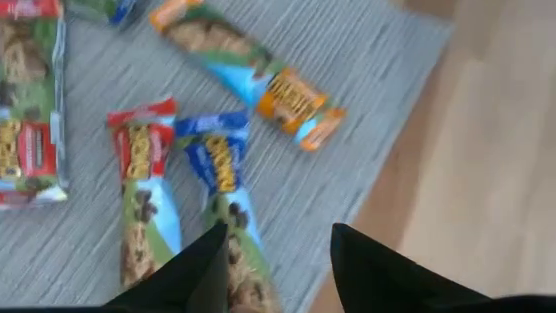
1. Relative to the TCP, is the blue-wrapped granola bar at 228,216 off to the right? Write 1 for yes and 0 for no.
0
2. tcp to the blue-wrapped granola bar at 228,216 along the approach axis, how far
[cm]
5.6 centimetres
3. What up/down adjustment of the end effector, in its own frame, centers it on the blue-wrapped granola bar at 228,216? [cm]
2.1 centimetres down
